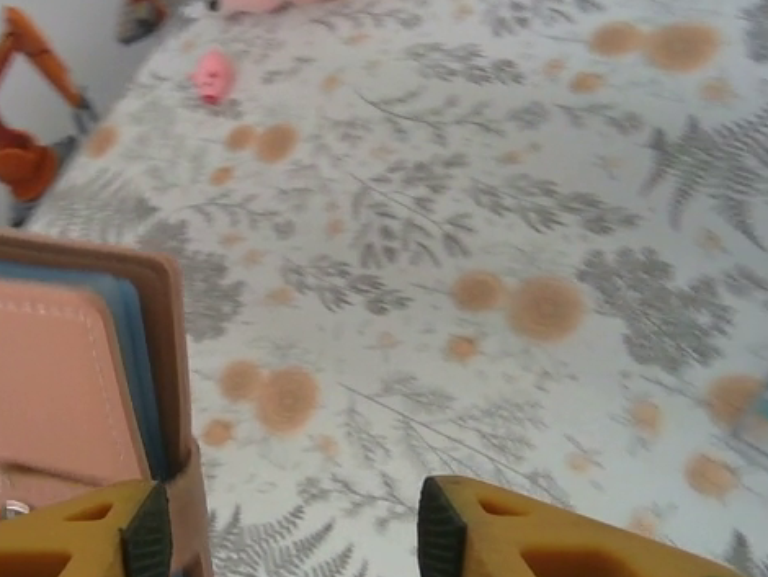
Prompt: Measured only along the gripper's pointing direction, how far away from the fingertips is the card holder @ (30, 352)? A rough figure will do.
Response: ~3 cm

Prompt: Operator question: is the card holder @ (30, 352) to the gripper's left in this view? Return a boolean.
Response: true

